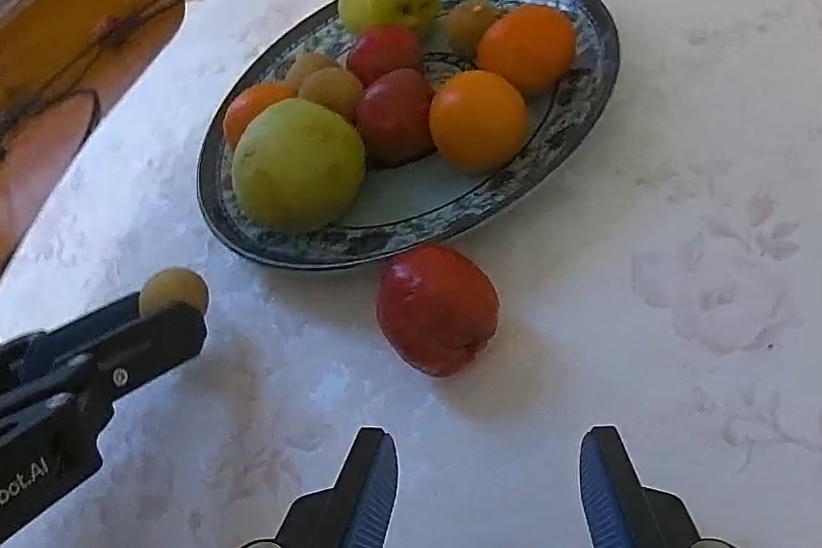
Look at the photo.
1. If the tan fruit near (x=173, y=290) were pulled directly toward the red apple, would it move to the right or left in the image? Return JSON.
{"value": "right"}
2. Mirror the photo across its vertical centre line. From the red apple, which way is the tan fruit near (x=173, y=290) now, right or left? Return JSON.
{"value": "right"}
